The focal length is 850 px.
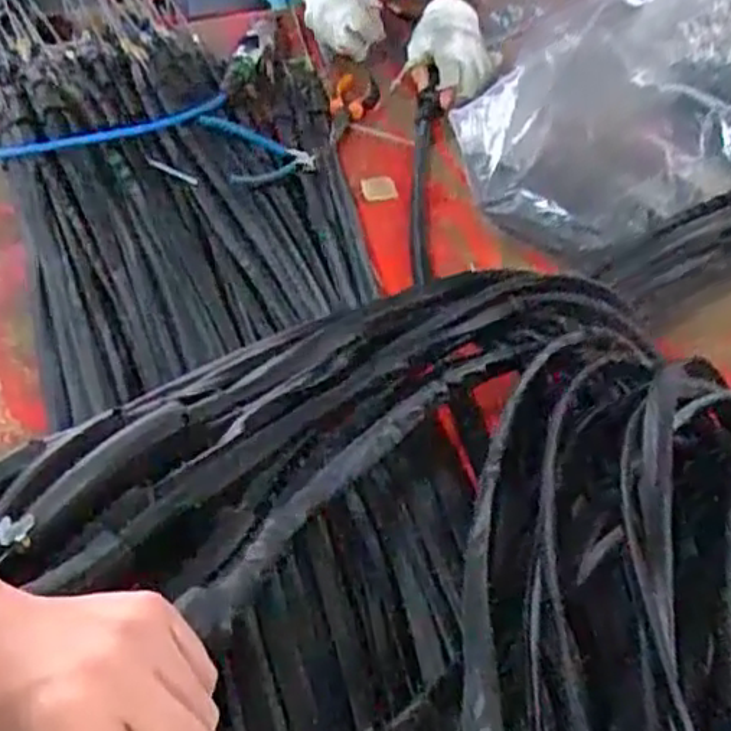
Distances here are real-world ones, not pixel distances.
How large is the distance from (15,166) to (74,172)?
0.094 meters

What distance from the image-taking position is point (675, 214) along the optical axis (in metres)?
0.960

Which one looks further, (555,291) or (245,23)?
(245,23)

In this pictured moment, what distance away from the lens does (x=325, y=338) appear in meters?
0.757

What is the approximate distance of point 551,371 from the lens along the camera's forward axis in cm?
74.0

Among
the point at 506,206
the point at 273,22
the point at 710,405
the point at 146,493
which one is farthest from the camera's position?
the point at 273,22

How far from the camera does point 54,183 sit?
3.181 feet

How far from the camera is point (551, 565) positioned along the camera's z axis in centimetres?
65.2

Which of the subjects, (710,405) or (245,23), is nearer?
(710,405)

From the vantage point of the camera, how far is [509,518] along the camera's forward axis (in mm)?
653

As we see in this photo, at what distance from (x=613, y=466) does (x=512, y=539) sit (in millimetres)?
119

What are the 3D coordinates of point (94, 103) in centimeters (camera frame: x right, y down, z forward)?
(-33.1, -32.0, 103.9)

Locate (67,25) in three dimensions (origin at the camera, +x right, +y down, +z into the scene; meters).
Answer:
(-0.398, -0.453, 1.138)

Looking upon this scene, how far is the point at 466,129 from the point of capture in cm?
97.3

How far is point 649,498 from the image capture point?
69.2 cm

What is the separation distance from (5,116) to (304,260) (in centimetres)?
44.7

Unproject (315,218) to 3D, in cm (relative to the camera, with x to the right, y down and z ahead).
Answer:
(-5.9, -16.9, 98.7)

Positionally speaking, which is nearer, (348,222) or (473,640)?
(473,640)

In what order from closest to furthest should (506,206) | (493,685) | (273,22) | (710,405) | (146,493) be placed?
(493,685), (146,493), (710,405), (506,206), (273,22)

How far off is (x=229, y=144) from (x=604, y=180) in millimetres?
431

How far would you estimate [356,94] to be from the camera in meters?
1.179

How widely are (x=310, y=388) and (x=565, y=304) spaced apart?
249 millimetres

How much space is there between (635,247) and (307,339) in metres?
0.422
